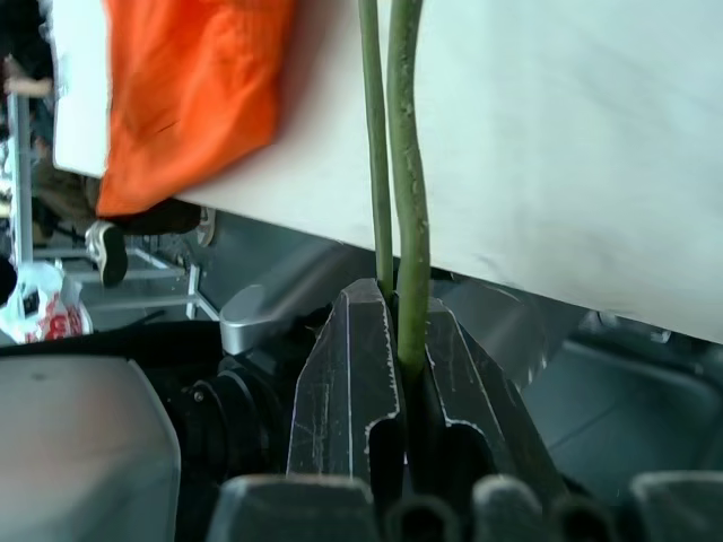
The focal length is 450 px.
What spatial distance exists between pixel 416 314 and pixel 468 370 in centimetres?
1.1

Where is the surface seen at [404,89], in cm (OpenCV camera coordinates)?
(0.7, -2.5, 6.2)

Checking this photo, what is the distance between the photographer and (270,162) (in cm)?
22.0

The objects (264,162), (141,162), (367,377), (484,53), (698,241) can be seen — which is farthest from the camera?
(141,162)

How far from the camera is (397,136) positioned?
62 millimetres

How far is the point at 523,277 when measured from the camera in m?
0.13

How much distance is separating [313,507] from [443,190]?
12.1cm

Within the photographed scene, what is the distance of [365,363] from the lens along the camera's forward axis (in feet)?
0.21

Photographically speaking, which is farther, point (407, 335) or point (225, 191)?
point (225, 191)

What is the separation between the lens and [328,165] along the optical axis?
190 mm

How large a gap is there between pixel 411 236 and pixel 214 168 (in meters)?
0.20

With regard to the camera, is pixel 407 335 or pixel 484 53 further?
pixel 484 53

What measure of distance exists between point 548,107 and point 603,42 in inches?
0.76

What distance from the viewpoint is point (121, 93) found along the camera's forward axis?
1.134ft

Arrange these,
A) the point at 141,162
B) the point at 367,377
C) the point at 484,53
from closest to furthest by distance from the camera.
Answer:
1. the point at 367,377
2. the point at 484,53
3. the point at 141,162

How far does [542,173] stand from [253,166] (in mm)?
152

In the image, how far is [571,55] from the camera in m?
0.12

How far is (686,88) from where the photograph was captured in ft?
0.33

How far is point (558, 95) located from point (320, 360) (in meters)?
0.10

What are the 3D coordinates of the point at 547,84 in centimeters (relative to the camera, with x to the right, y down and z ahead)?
(5.3, -5.2, 12.3)

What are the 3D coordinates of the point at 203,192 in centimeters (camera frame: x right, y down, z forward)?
(-9.7, -5.0, 28.4)

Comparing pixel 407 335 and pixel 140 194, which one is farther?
pixel 140 194

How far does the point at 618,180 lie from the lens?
0.11 m
